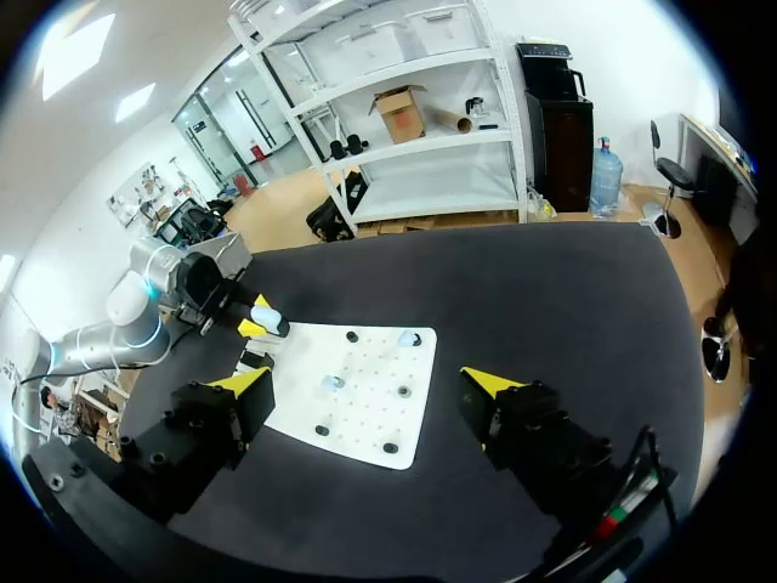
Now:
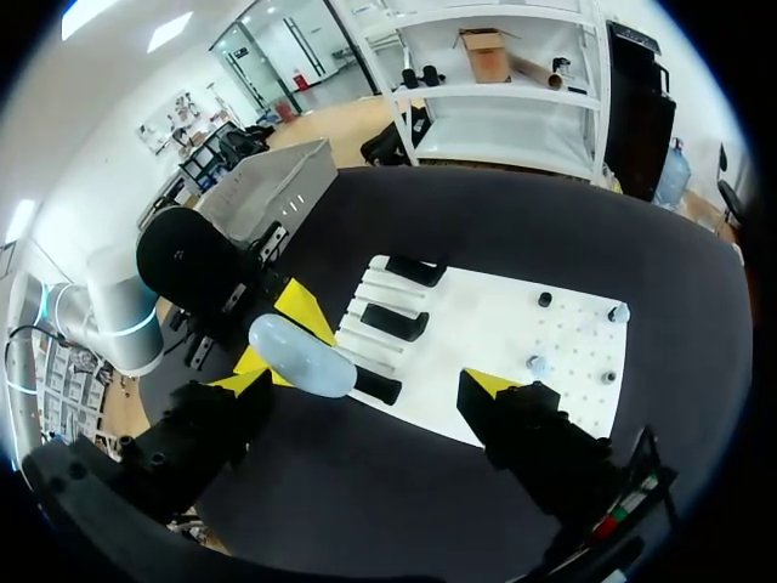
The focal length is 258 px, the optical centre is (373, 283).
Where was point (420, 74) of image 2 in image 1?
[345, 144]
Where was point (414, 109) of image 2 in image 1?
[352, 175]
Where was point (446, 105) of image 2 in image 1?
[378, 167]
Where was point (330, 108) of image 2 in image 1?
[283, 179]
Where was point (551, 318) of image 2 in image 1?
[361, 351]
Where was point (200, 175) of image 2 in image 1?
hidden
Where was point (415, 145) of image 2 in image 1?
[352, 211]
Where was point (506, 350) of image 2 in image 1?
[326, 376]
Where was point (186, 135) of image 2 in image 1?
[152, 209]
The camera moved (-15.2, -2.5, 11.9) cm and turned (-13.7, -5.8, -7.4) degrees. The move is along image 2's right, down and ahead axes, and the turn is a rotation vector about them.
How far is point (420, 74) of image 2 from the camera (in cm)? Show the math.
In image 1: (345, 144)
Lens distortion: too large to triangulate
Depth ≈ 102.7 cm
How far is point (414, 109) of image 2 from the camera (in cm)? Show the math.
In image 1: (352, 175)
Lens distortion: too large to triangulate
Depth ≈ 154.0 cm
